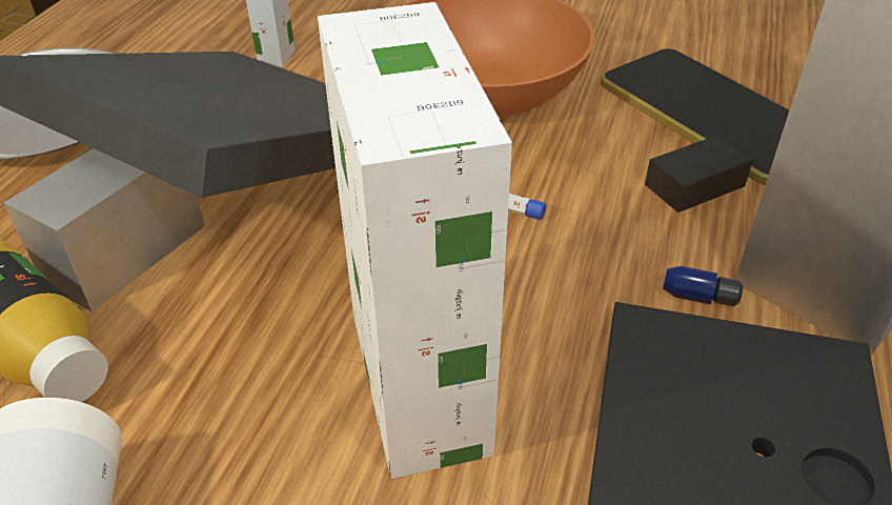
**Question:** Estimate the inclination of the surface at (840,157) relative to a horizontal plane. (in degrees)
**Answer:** 90 degrees

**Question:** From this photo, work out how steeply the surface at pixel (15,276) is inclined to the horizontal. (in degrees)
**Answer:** 20 degrees

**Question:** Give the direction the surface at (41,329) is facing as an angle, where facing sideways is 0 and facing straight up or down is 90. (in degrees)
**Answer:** 65 degrees

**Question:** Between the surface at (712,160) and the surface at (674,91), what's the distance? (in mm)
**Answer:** 103 millimeters

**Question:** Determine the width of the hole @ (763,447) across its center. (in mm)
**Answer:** 10 millimeters

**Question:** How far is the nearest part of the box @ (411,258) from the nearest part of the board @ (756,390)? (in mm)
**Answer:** 43 millimeters

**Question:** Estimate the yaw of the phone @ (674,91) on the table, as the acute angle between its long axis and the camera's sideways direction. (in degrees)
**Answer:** 55 degrees

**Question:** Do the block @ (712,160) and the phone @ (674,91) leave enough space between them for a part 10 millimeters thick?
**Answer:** no

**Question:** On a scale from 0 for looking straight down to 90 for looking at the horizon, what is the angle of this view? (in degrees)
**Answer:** 48 degrees

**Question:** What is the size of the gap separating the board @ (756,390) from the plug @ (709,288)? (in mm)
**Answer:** 15 millimeters

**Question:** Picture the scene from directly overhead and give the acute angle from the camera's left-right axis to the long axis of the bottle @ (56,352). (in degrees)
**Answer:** 43 degrees

